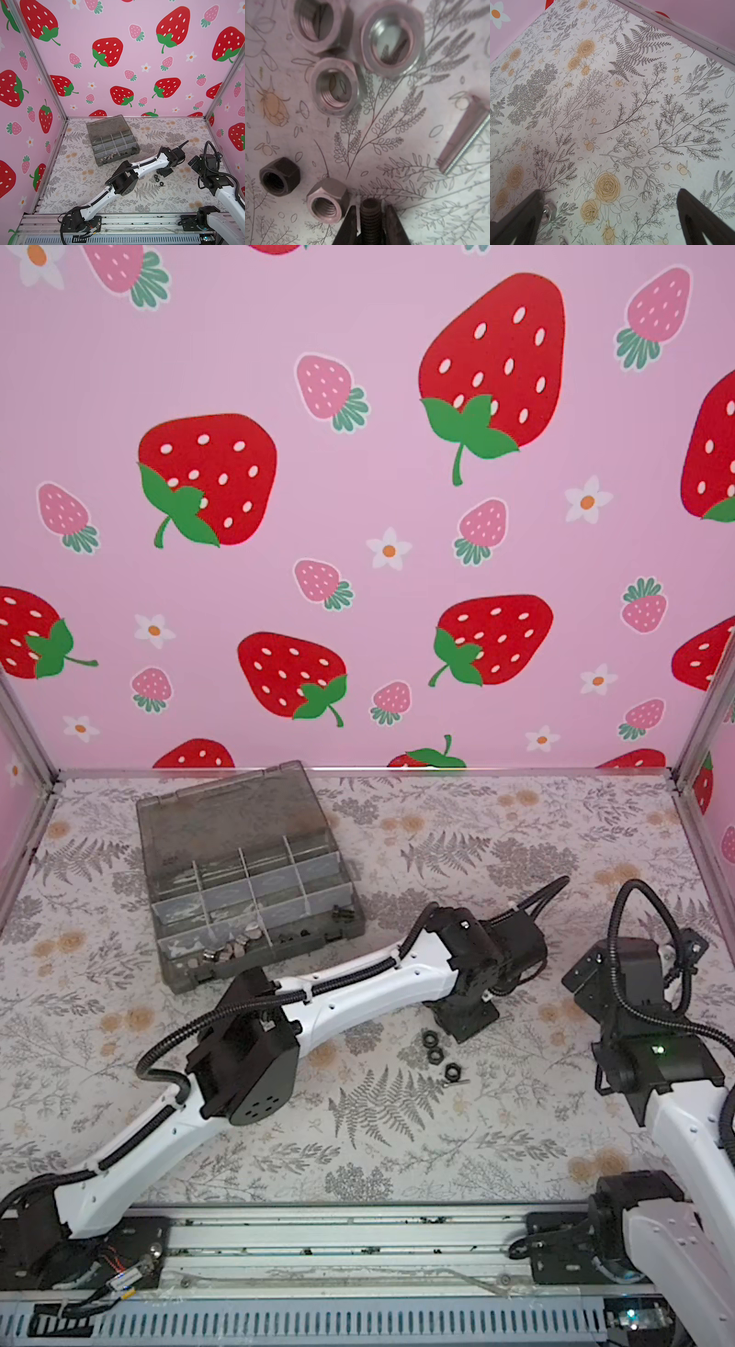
Straight-line distance, the black screw at pixel column 370, row 218 to the spot at column 481, row 97?
[A] 3.6cm
[B] 0.8cm
[C] 7.7cm
[D] 1.7cm
C
For this photo, is the spot at column 336, row 8 or the spot at column 319, row 242 closer to the camera?
[A] the spot at column 319, row 242
[B] the spot at column 336, row 8
B
Taking 20cm as the threshold, is the thin silver screw at pixel column 468, row 138 beyond it from the camera?
[A] No
[B] Yes
A
For this image, determine the depth of the black screw at pixel column 370, row 218.
[A] 7.6cm
[B] 34.9cm
[C] 16.3cm
A
